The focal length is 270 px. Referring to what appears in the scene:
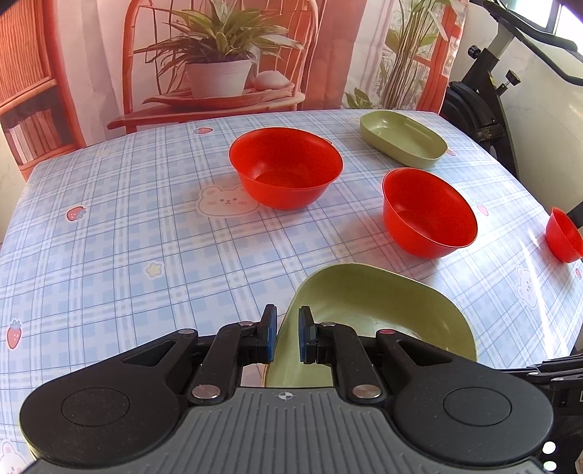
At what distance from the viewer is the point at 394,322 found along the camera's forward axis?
19.9 centimetres

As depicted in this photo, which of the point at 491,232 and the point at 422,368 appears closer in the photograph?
the point at 422,368

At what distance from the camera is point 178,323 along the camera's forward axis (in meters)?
0.193

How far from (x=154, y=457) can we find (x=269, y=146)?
1.019ft

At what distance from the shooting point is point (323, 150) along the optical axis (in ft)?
0.969

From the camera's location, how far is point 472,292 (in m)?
0.241

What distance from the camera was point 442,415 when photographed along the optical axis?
1.71 inches

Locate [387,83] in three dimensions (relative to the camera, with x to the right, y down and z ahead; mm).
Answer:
(288, -453, 624)

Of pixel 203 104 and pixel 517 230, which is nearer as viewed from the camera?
pixel 517 230

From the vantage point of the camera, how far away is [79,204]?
0.835 ft

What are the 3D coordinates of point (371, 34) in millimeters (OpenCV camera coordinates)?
(210, -514, 486)

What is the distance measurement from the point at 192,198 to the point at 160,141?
0.149 m

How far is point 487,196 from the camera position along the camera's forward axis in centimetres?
36.2

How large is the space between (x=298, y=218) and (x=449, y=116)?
3.007 feet

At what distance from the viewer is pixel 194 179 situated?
29.6 cm

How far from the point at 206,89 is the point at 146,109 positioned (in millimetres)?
133

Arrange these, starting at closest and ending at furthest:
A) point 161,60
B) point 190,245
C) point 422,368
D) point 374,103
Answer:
point 422,368, point 190,245, point 161,60, point 374,103

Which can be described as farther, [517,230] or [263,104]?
[263,104]

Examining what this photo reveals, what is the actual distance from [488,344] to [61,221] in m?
0.491

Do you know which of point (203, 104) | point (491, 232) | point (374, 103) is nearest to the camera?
point (491, 232)

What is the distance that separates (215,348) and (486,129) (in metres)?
1.009

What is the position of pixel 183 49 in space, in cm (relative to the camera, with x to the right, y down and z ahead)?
(-19.5, -37.0, 38.7)

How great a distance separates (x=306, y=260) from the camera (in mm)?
244
